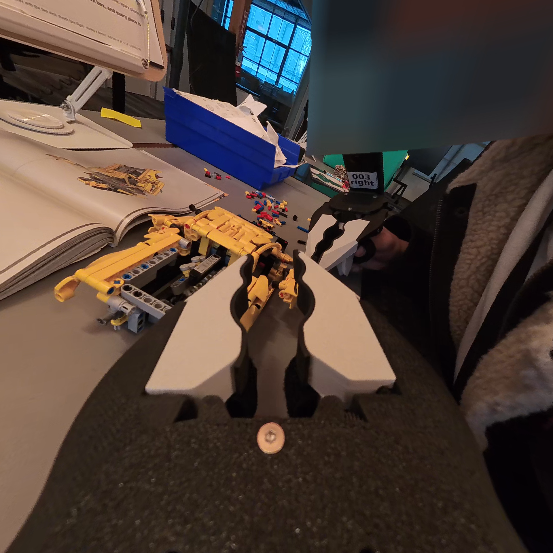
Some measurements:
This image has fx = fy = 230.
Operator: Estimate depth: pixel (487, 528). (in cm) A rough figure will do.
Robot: 4 cm
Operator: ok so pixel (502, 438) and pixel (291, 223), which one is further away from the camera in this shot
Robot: Pixel (291, 223)
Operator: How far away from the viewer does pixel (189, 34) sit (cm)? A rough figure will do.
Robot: 103 cm
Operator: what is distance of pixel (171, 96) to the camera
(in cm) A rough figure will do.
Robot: 49 cm
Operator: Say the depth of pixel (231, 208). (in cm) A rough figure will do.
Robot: 41 cm
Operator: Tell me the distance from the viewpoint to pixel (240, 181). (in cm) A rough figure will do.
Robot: 54 cm
